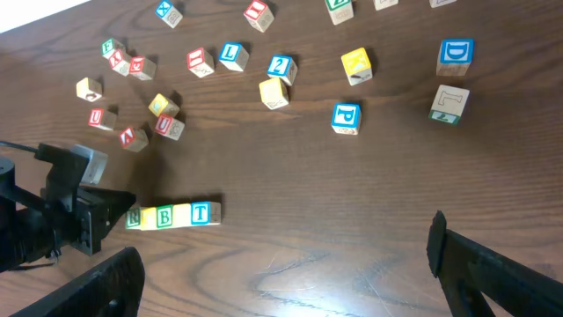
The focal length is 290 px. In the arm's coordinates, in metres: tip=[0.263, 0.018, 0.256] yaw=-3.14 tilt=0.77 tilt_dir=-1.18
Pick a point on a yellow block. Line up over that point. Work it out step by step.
Yellow block: pixel (183, 214)
Where the gripper would land: (356, 245)
Offset right in the picture ≈ -0.227 m
Offset up in the picture ≈ 0.037 m
Picture right, in the arm's axes = (cos(yaw), sin(yaw)) = (cos(-3.14), sin(-3.14)) = (-1.000, -0.002)
Picture up, in the arm's axes = (-sin(yaw), cos(yaw)) = (0.002, -1.000)
Move = offset right * picture right + offset up * picture up = -0.227 * (-1.000, -0.002) + 0.037 * (0.002, -1.000) = (0.227, -0.037) m
Target = tip + move = (0.263, 0.018) + (0.227, -0.037) = (0.490, -0.019) m
Length of the move = sqrt(0.227^2 + (-0.037)^2) = 0.230 m
Lined up to begin with (within 0.02 m)? 0.230 >= 0.02, so no
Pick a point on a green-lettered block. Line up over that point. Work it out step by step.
Green-lettered block: pixel (134, 217)
Where the gripper would land: (356, 245)
Offset right in the picture ≈ -0.318 m
Offset up in the picture ≈ 0.034 m
Picture right, in the arm's axes = (cos(yaw), sin(yaw)) = (cos(-3.14), sin(-3.14)) = (-1.000, -0.002)
Picture up, in the arm's axes = (-sin(yaw), cos(yaw)) = (0.002, -1.000)
Move = offset right * picture right + offset up * picture up = -0.318 * (-1.000, -0.002) + 0.034 * (0.002, -1.000) = (0.318, -0.033) m
Target = tip + move = (0.263, 0.018) + (0.318, -0.033) = (0.581, -0.015) m
Length of the move = sqrt(0.318^2 + (-0.033)^2) = 0.320 m
Lined up to begin with (within 0.02 m)? 0.320 >= 0.02, so no
